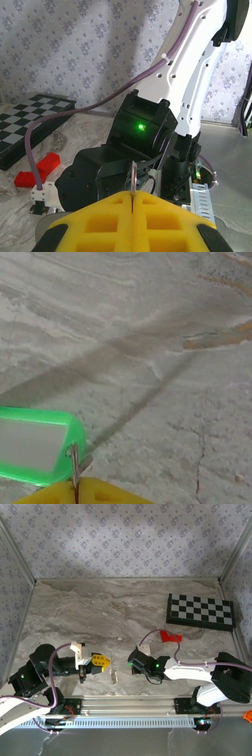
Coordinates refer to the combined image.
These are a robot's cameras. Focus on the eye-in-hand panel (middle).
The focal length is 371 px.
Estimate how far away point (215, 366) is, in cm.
11.3
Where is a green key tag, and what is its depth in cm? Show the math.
Position in the image: (22, 445)
Endpoints: (20, 481), (28, 408)
Apparent size = sqrt((28 - 20)^2 + (481 - 408)^2) = 73 px
True size ≈ 2.5 cm
Depth = focal length * true size / apparent size = 371 * 2.5 / 73 = 12.7 cm
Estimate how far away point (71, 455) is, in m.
0.111
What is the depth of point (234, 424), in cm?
11.0
